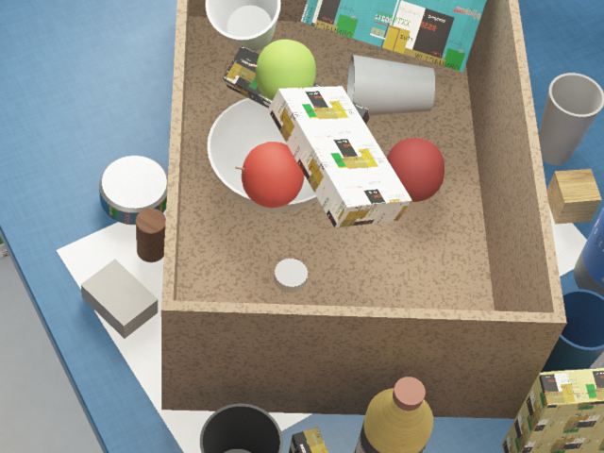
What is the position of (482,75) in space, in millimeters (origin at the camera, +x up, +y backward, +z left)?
(192, -1634, -231)

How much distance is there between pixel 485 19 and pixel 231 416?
626mm

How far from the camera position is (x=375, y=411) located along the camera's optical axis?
126.8 centimetres

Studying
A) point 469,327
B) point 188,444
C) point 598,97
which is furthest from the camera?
point 598,97

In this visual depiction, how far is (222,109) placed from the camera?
5.433 ft

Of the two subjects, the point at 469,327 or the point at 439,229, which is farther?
the point at 439,229

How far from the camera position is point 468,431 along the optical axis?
56.52 inches

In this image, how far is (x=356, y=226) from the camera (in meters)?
1.57

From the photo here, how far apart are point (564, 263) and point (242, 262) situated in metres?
0.40

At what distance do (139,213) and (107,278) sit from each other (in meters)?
0.08

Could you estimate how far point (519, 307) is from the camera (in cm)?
140.8

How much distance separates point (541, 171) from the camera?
1.37m

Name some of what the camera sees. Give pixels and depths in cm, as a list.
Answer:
- cup (563,125): 158.3 cm

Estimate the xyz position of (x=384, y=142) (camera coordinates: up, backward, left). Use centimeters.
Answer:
(10.9, -165.1, -10.7)

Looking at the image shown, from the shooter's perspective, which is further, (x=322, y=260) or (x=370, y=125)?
(x=370, y=125)

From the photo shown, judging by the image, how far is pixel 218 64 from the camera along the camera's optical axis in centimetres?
169.8

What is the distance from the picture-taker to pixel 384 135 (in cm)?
165.7

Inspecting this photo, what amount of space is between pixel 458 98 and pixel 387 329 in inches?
20.66
